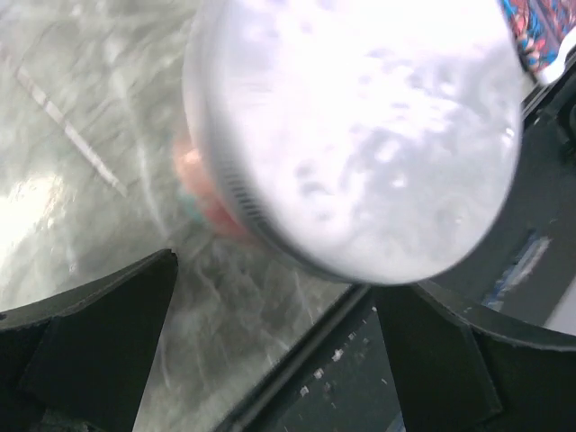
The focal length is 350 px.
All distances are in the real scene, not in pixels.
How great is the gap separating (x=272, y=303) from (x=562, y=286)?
223 millimetres

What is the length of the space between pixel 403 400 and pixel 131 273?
0.10m

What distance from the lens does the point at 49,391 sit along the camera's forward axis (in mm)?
72

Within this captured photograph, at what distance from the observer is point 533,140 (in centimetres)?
24.8

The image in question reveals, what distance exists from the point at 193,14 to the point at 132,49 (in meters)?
0.03

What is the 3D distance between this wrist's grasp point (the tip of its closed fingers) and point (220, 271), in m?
0.03

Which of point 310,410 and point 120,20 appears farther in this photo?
point 310,410

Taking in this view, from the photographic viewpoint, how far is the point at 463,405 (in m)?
0.07

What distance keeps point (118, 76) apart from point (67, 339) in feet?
0.37

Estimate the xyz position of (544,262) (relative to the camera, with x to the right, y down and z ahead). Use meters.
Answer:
(0.182, 0.031, 0.246)

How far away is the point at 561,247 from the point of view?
254 millimetres

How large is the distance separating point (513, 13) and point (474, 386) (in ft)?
0.83

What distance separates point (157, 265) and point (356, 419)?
0.453 feet

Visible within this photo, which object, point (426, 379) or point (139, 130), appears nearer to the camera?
point (426, 379)

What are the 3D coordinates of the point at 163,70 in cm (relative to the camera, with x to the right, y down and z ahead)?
(-5.4, -6.5, 15.3)

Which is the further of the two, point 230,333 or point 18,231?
point 230,333

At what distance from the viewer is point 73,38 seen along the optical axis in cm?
14.0

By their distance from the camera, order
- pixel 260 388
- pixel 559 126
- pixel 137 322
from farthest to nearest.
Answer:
pixel 559 126, pixel 260 388, pixel 137 322

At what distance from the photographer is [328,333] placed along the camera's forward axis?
18.4 centimetres

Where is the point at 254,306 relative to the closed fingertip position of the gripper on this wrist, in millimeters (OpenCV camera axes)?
(-10, 24, 19)

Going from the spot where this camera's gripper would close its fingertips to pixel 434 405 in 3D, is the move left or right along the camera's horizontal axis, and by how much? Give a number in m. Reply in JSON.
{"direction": "right", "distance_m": 0.043}

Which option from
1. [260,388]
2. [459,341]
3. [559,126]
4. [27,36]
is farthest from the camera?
[559,126]

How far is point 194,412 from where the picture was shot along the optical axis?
0.16m

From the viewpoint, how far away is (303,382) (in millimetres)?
178

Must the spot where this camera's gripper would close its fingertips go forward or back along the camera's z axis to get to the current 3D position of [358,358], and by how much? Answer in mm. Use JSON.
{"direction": "forward", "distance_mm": 40}

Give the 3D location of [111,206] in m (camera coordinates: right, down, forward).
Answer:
(-0.072, -0.005, 0.145)

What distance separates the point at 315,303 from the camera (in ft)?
0.59
